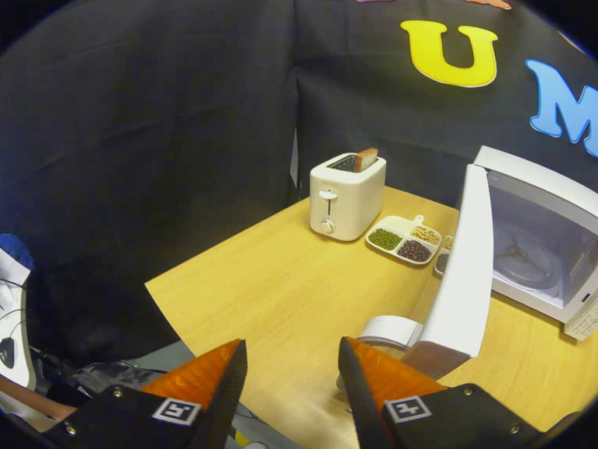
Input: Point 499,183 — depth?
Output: 284 mm
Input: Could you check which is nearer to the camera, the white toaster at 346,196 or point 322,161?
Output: The white toaster at 346,196
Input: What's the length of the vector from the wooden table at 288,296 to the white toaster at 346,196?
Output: 242 mm
